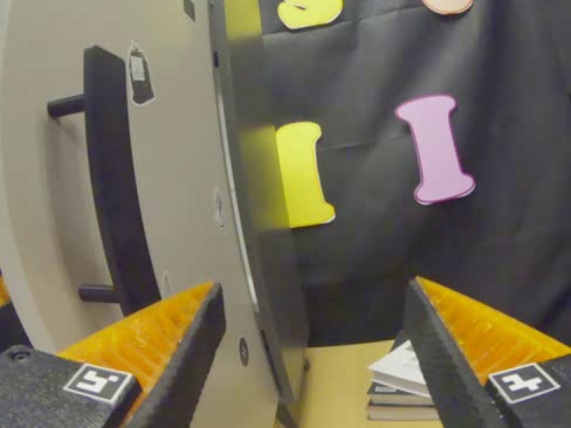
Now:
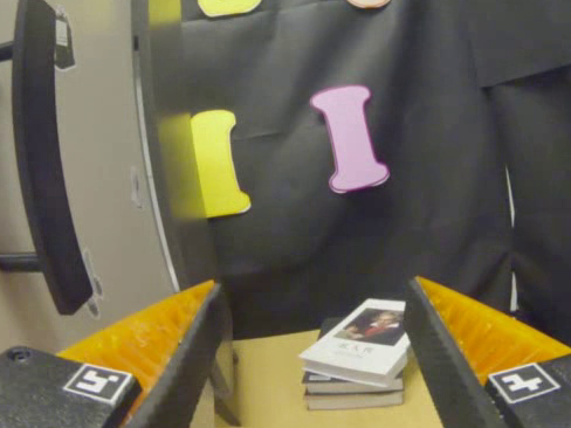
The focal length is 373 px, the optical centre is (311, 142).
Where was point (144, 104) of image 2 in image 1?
[226, 120]
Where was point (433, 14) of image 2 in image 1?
[516, 18]
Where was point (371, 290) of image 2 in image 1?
hidden
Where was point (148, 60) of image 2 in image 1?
[228, 76]
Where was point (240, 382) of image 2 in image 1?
[307, 390]
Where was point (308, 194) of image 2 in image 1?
[393, 205]
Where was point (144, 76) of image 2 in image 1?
[226, 92]
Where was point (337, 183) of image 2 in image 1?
[422, 194]
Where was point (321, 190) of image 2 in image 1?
[406, 201]
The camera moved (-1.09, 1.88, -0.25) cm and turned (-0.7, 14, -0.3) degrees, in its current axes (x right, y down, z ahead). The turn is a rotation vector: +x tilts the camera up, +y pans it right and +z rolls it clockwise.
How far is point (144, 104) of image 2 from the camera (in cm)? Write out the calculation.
In image 1: (226, 120)
Lens distortion: too large to triangulate
Depth ≈ 43.6 cm
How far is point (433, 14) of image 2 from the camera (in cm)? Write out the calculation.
In image 1: (516, 18)
Lens distortion: too large to triangulate
Depth ≈ 95.3 cm
